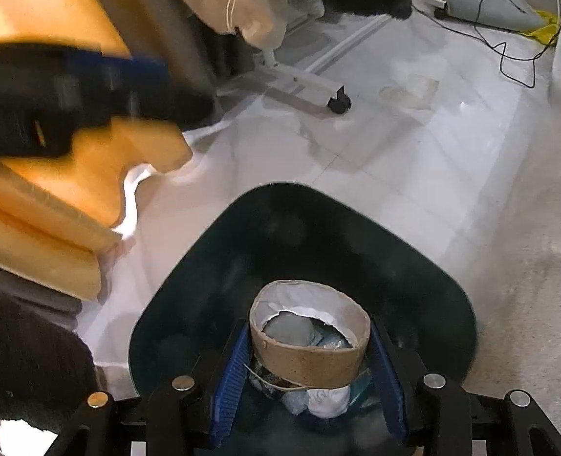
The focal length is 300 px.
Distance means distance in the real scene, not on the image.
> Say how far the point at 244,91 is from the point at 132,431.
As the crow flies, the point at 244,91 to the point at 132,431 is 0.765 metres.
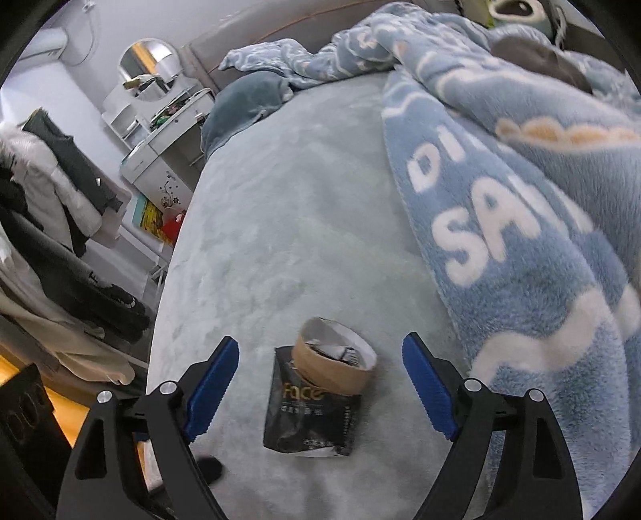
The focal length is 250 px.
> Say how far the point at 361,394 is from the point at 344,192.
As the crow flies, the point at 361,394 to the point at 344,192 is 0.195 metres.
